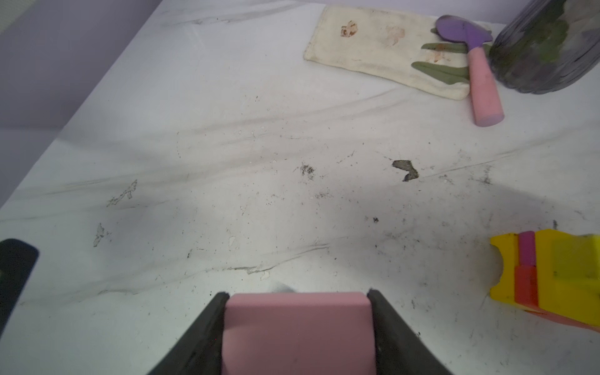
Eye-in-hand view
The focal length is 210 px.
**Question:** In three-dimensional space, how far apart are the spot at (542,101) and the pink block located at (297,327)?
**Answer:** 0.401 m

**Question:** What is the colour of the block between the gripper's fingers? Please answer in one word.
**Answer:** Pink

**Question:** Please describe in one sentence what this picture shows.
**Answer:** A gripper holds a pink block above a white, marble-patterned surface, on which lie a cloth pouch with a leaf design, a utensil with a pink handle, a glass container and a colourful block-like object.

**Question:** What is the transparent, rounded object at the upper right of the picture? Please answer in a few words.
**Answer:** A clear glass-like container

